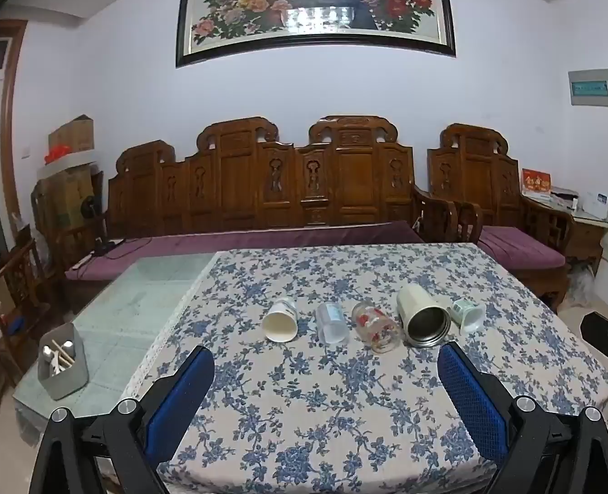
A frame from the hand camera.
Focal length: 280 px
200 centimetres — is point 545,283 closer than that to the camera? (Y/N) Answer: Y.
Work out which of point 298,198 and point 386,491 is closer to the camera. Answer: That would be point 386,491.
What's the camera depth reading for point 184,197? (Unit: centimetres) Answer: Depth: 167 centimetres.
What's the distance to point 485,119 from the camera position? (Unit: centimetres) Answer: 142 centimetres from the camera.
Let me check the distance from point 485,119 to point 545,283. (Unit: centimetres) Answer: About 111 centimetres.
